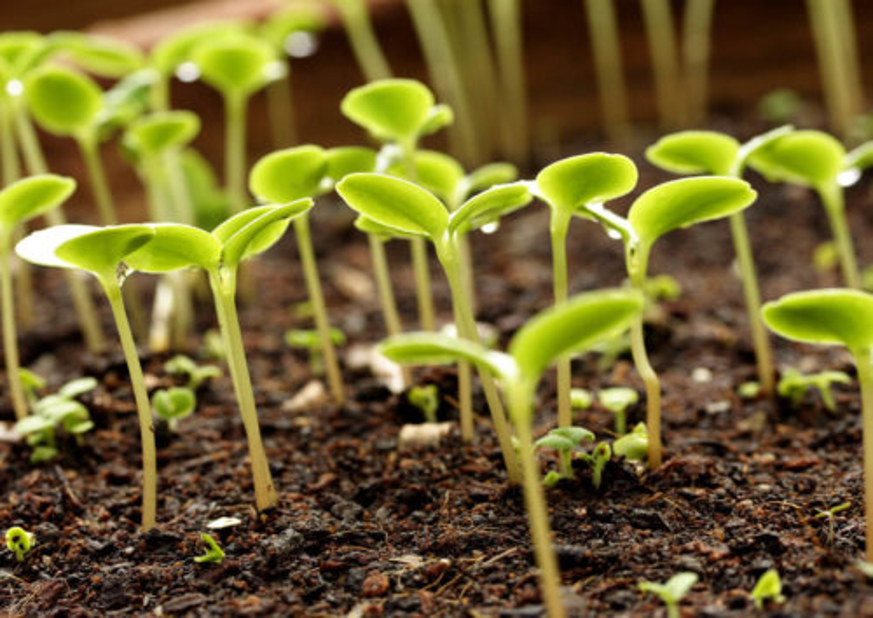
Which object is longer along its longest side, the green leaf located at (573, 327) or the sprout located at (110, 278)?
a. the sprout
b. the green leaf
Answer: a.
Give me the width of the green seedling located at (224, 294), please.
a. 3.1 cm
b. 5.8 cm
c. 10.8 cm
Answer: a.
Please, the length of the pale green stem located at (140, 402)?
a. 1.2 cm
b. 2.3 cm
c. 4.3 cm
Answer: c.
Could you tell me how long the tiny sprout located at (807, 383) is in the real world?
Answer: 1.5 cm.
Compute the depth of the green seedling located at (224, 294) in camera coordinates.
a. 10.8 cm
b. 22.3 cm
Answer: b.
